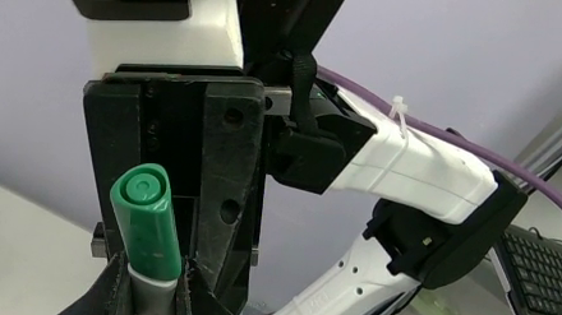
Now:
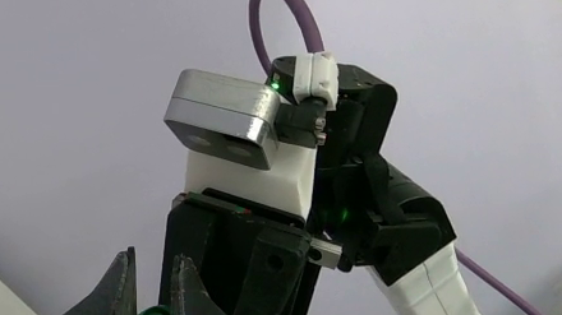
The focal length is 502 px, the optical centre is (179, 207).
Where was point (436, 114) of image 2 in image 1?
out of view
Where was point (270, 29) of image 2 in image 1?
out of view
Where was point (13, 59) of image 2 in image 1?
out of view
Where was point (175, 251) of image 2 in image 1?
moved
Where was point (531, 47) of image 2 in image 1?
out of view
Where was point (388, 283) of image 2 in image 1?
moved
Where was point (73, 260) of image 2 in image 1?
[69, 153]
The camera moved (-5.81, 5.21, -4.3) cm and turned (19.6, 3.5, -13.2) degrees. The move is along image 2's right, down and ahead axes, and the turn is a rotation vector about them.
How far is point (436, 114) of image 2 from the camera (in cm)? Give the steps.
Same point in image 1: out of view, so can't triangulate
Estimated depth ≈ 72.3 cm
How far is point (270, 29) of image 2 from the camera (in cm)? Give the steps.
Same point in image 1: out of view, so can't triangulate
Estimated depth ≈ 72.6 cm
